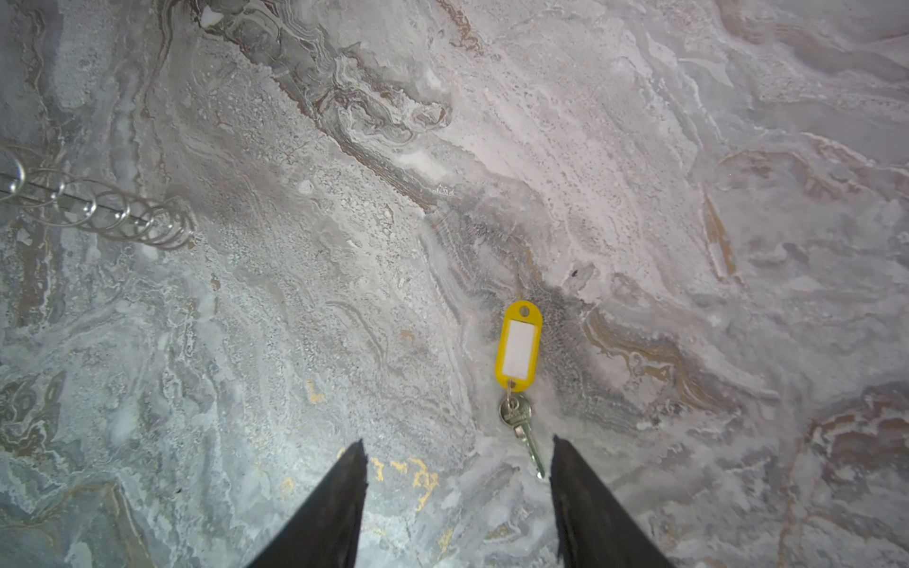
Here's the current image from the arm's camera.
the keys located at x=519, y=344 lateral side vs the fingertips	right
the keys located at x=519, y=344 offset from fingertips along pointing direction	8.5 centimetres
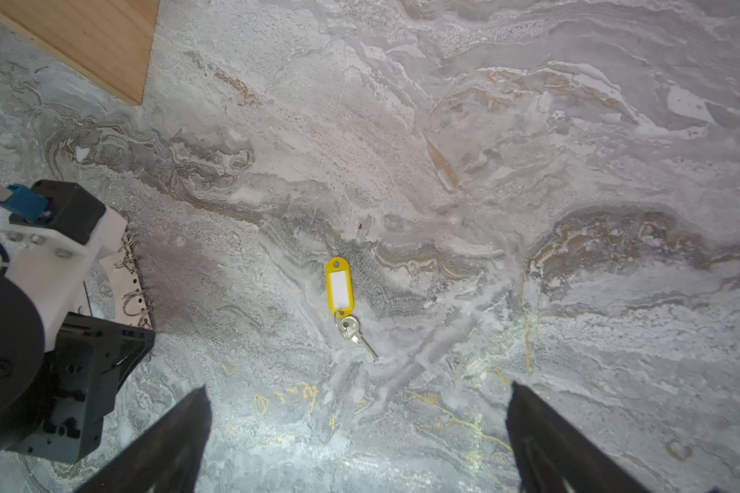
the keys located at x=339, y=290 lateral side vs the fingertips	left
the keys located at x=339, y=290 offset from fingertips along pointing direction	15.1 centimetres
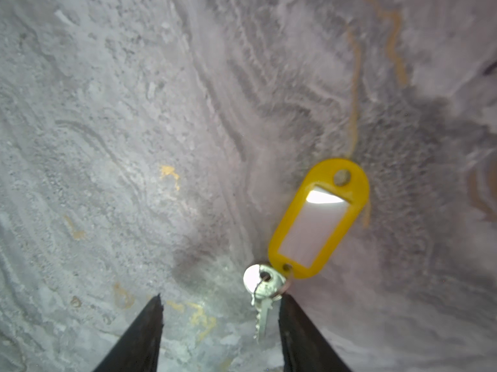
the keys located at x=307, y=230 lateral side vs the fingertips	right
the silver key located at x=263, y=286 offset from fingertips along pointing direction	0.5 centimetres
